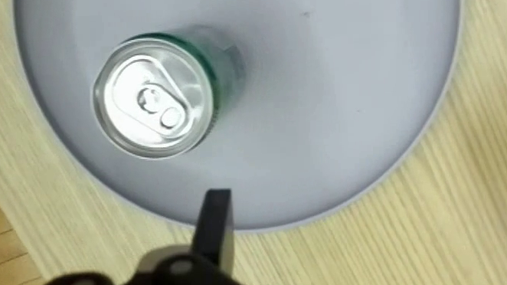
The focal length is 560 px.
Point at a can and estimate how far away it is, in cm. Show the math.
Position in the image: (169, 80)
Edge pixels: (160, 32), (179, 154)
Apparent size = √((179 - 160)² + (154 - 32)²) = 123 px
Physical size ≈ 5.4 cm
Depth = focal length × physical size / apparent size = 560 × 5.4 / 123 = 24.6 cm
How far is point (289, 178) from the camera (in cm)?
35.3
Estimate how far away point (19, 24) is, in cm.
34.7
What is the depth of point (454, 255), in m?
0.356
